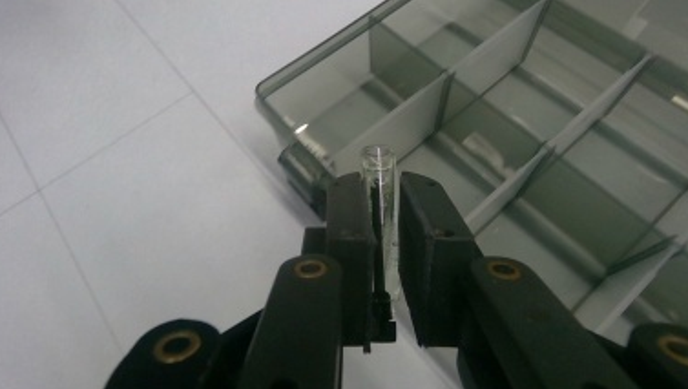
Ranking the spot at 115,84 and the spot at 20,2 by depth, the farther comes out as the spot at 20,2.
The distance from the camera to the spot at 353,128 is 200 millimetres.
The spot at 166,72 lies at roughly 228 millimetres from the camera.
Between the spot at 438,287 and the spot at 53,136, the lens is nearest to the spot at 438,287.
Looking through the camera, the spot at 101,44 is about 242 millimetres away.
The direct distance between the spot at 115,84 and the spot at 438,287 works out to 228 millimetres.
